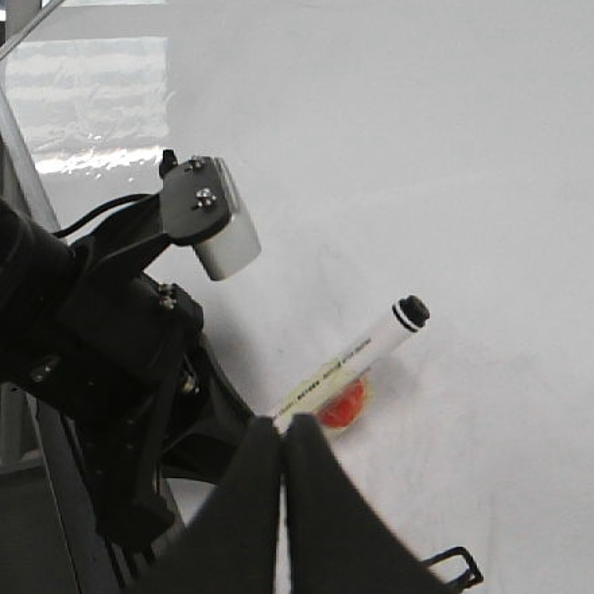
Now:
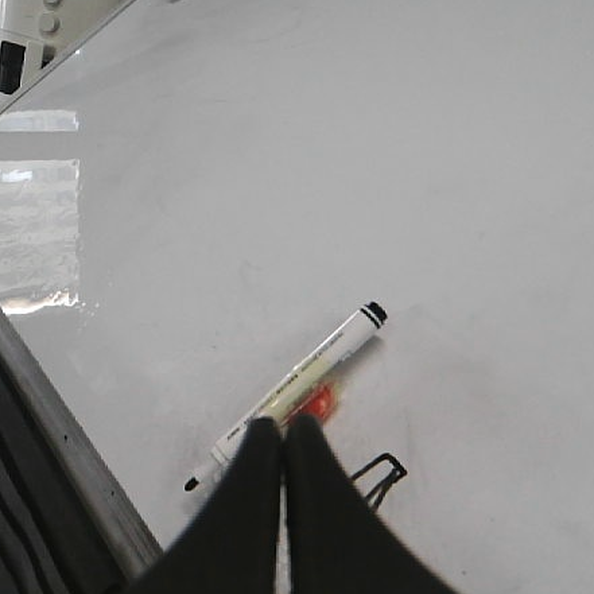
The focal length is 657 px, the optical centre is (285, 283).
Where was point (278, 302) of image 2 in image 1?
[356, 308]
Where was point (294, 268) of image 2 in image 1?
[380, 265]
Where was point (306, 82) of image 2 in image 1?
out of view
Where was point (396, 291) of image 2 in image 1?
[502, 327]
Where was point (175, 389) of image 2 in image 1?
hidden
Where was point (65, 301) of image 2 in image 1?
hidden
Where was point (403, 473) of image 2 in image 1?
[480, 578]
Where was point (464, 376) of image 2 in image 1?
[573, 470]
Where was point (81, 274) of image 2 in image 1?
hidden
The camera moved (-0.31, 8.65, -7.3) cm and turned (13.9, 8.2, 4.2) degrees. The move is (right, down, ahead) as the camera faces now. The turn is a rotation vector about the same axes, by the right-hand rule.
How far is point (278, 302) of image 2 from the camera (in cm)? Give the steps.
In image 1: (356, 308)
Lens distortion: small
With the camera's turn undone = (356, 308) rotated by (-13.9, -8.2, -4.2) degrees = (270, 470)
Parallax in y = 470 - 302 = 168 px
Pixels from centre = 470 - 283 = 187 px
Depth = (focal length · move down - pixels from centre · move ahead) / parallax = (657 · 8.65 - 187 · (-7.3)) / 168 = (5683.05 - (-1365.1)) / 168 = 7048.15 / 168 = 42.0 cm
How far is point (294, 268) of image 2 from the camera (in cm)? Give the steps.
In image 1: (380, 265)
Lens distortion: small
With the camera's turn undone = (380, 265) rotated by (-13.9, -8.2, -4.2) degrees = (290, 422)
Parallax in y = 422 - 268 = 154 px
Pixels from centre = 422 - 283 = 139 px
Depth = (focal length · move down - pixels from centre · move ahead) / parallax = (657 · 8.65 - 139 · (-7.3)) / 154 = (5683.05 - (-1014.7)) / 154 = 6697.75 / 154 = 43.5 cm
